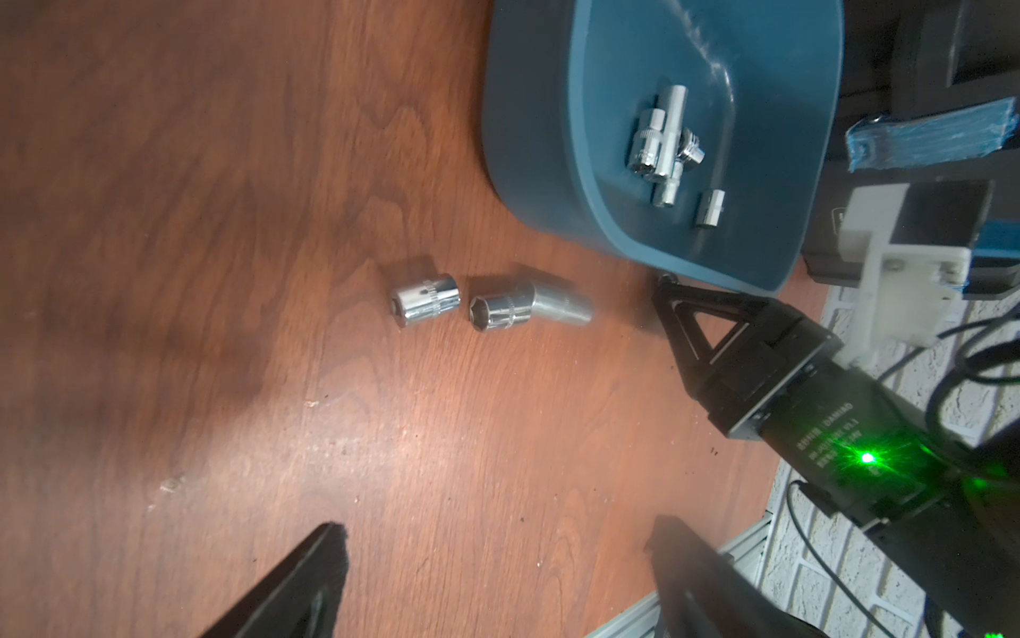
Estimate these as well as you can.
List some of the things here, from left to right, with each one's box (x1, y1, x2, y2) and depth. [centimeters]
- silver metal socket: [390, 274, 460, 327]; 14.1 cm
- silver metal socket: [469, 281, 594, 332]; 17.5 cm
- blue plastic bin: [482, 0, 843, 293]; 10.2 cm
- silver metal socket: [628, 108, 666, 174]; 21.0 cm
- silver metal socket: [650, 85, 687, 181]; 21.0 cm
- silver metal socket: [652, 158, 684, 208]; 23.7 cm
- silver metal socket: [696, 189, 725, 228]; 27.1 cm

